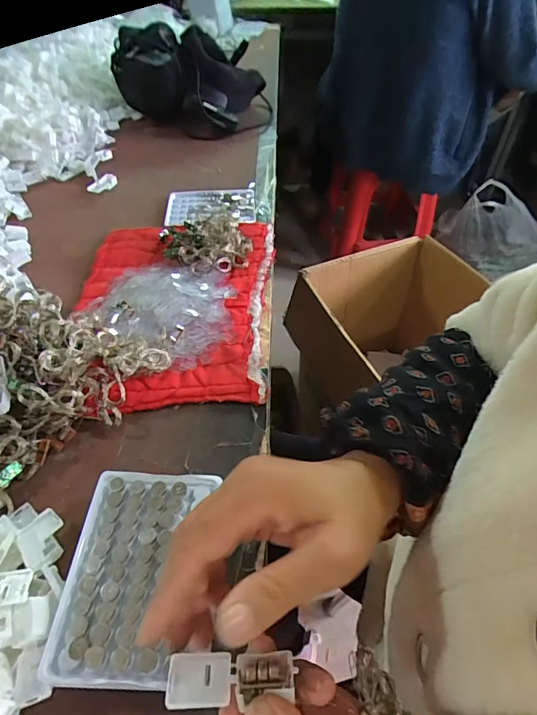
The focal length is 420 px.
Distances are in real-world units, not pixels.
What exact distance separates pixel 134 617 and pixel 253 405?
19.5cm

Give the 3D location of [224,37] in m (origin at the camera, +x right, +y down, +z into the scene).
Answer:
(-0.146, -1.067, 1.407)

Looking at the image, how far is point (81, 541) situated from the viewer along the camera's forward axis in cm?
30.3

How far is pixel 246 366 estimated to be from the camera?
432 millimetres

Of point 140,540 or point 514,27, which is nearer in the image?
point 140,540

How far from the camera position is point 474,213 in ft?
4.836

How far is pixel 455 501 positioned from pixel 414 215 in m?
1.568

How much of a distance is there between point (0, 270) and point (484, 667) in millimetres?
614

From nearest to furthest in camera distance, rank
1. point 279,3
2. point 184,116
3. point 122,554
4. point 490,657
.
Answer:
1. point 490,657
2. point 122,554
3. point 184,116
4. point 279,3

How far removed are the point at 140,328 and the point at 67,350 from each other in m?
0.087

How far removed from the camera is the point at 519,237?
1520mm

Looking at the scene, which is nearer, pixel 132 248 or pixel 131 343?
pixel 131 343

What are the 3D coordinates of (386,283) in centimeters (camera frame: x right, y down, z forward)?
(28.1, -17.6, 100.6)

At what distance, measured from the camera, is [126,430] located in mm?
393

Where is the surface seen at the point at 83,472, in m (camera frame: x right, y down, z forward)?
(-0.160, 0.100, 0.366)

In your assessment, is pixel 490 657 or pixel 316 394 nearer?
pixel 490 657

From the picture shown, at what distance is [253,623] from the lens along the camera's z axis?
6.84 inches

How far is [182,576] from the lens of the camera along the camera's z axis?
7.57 inches

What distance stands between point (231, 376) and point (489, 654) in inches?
11.54

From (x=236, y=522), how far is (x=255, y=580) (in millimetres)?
27

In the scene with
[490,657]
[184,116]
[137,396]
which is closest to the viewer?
[490,657]

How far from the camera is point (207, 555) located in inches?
7.68

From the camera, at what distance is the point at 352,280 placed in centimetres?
95.8
